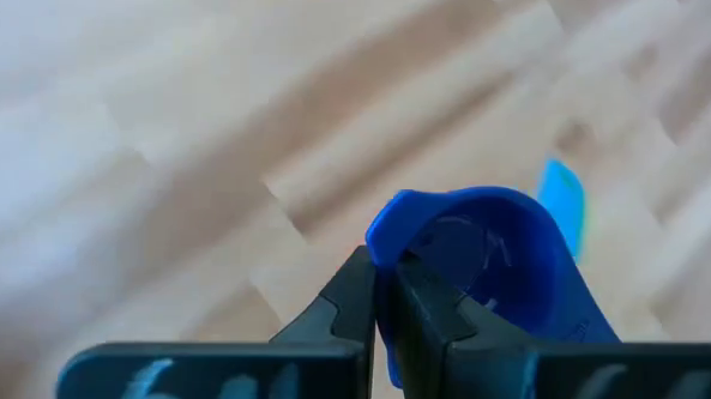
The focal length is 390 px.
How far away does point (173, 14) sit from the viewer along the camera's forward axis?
0.23 metres

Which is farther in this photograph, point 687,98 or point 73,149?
point 687,98

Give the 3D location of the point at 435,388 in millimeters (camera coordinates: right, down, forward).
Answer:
(13, 31, 64)

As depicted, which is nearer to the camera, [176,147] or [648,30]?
[176,147]

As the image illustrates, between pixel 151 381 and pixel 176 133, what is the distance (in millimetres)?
212

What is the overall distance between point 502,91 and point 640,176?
15.4 cm

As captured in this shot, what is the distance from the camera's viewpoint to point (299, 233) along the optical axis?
0.789ft

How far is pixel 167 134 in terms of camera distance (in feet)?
0.72

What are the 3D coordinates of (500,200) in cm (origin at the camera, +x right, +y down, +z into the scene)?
(3.9, 0.0, 10.4)

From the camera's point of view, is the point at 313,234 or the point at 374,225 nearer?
the point at 374,225

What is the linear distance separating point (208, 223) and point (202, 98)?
74 mm

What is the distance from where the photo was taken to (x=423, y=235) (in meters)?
0.11

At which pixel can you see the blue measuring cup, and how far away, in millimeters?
(488, 260), 117 millimeters

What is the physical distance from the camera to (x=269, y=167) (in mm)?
238

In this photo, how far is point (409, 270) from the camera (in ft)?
0.29

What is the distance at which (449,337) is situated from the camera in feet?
0.20

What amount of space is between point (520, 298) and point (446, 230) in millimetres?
30

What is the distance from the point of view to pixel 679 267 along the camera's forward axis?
1.131 ft
